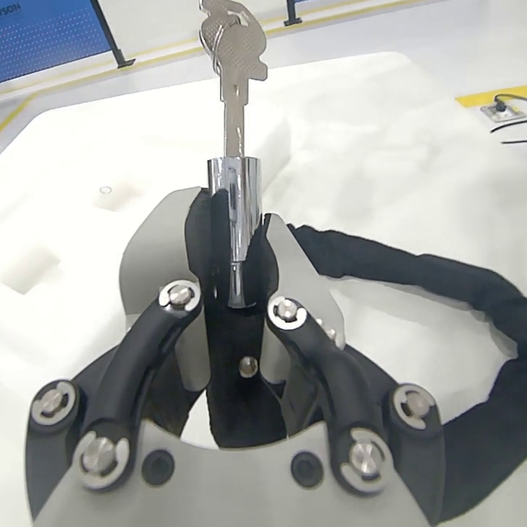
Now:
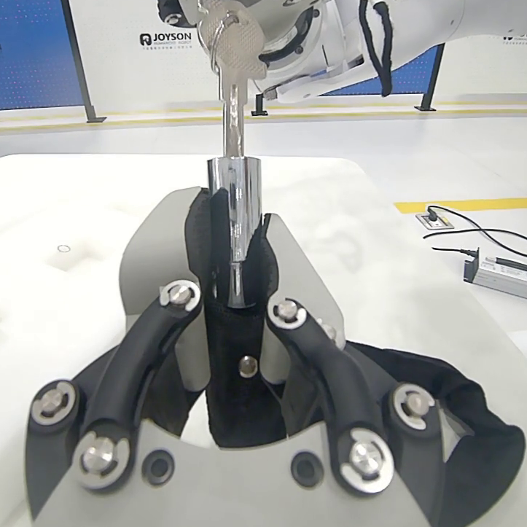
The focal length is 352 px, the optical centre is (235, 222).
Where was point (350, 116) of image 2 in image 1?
[396, 6]
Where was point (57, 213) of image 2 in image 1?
[95, 158]
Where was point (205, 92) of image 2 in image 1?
hidden
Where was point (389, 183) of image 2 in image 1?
[447, 76]
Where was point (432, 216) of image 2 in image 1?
[500, 107]
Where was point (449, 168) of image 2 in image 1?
[518, 47]
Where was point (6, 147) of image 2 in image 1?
[48, 108]
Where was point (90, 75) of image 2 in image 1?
[110, 16]
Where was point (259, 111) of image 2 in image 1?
[292, 20]
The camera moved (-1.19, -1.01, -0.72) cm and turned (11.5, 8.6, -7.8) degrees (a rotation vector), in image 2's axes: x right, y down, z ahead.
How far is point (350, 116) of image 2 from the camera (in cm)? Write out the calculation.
Same point in image 1: (396, 6)
Lens distortion: too large to triangulate
Depth by eye ≈ 284.0 cm
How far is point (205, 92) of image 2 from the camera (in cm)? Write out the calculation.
Same point in image 1: hidden, so can't triangulate
Depth by eye ≈ 292.4 cm
